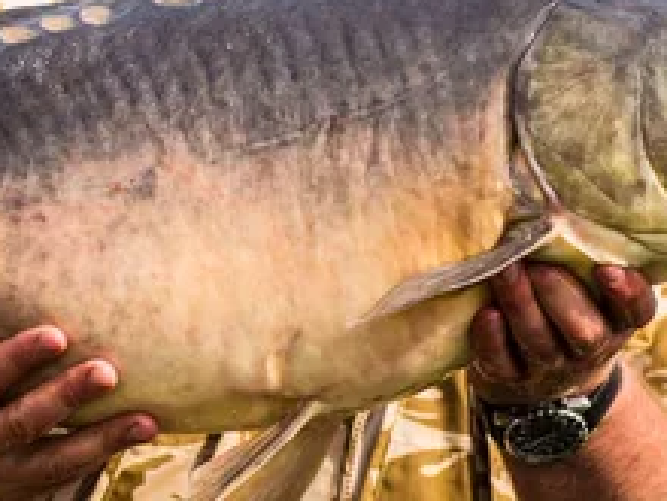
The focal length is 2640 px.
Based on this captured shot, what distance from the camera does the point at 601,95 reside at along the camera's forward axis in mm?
2800

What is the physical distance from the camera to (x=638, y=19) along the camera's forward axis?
9.30 feet

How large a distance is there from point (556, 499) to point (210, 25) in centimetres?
80

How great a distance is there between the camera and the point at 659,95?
281cm

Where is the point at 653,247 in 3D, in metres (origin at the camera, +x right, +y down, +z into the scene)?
(0.34, 0.00, 2.86)

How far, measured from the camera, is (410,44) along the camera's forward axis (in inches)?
112

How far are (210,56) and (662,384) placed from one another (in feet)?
3.80

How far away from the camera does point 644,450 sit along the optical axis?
329 centimetres

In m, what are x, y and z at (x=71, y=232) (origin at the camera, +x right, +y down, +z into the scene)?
(-0.28, -0.02, 2.85)

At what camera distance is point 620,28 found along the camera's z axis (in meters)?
2.83

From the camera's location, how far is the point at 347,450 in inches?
145

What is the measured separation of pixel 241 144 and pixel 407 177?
18cm

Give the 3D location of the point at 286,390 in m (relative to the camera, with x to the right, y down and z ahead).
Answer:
(-0.05, 0.15, 2.86)

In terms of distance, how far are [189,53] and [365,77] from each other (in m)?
0.20

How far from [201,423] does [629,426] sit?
1.94 ft

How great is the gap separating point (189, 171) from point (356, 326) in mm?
244

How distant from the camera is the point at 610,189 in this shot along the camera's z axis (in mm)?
2806

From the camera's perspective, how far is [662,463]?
333 cm
